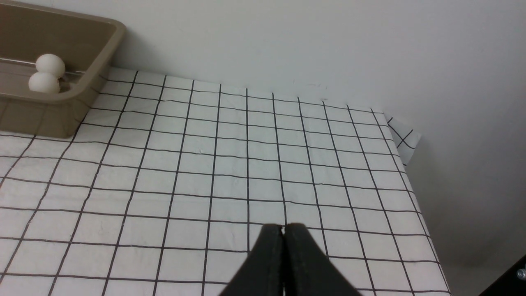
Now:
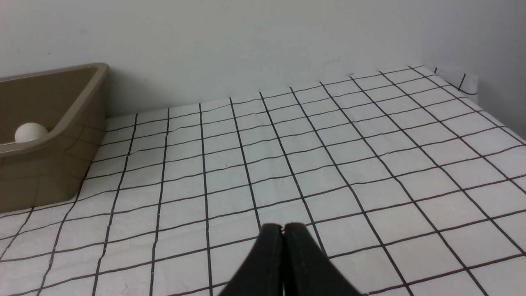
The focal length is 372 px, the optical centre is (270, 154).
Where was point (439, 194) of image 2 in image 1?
[341, 229]
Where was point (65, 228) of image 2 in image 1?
[61, 165]
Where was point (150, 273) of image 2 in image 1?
[121, 224]
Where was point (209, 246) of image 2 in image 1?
[169, 217]
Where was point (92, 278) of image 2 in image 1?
[77, 214]
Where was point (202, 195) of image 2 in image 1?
[174, 172]
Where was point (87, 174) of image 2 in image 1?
[85, 119]
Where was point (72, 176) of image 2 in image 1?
[74, 121]
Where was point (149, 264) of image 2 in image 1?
[122, 216]
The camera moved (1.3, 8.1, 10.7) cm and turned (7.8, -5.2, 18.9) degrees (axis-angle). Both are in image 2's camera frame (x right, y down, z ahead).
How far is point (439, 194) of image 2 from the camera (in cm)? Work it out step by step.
In image 1: (341, 229)
Lens distortion: small
Corrected for the turn = (341, 229) rotated by (-7.8, 5.2, -18.9) degrees = (410, 250)
Disparity in y = 250 − 194 = 56 px
Pixels from centre = 250 − 154 = 96 px
Depth = (focal length × move down − pixels from centre × move ahead) / disparity = (372 × 8.1 − 96 × 10.7) / 56 = (3013.2 − 1027.2) / 56 = 1986 / 56 = 35.5 cm
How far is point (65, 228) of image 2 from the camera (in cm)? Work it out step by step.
In image 1: (61, 165)
Lens distortion: small
Corrected for the turn = (61, 165) rotated by (-7.8, 5.2, -18.9) degrees = (121, 275)
Disparity in x = 121 − 65 = 56 px
Pixels from centre = 121 − 270 = -149 px
Depth = (focal length × move right − pixels from centre × move ahead) / disparity = (372 × 1.3 − (-149) × 10.7) / 56 = (483.6 − (-1594.3)) / 56 = 2077.9 / 56 = 37.1 cm
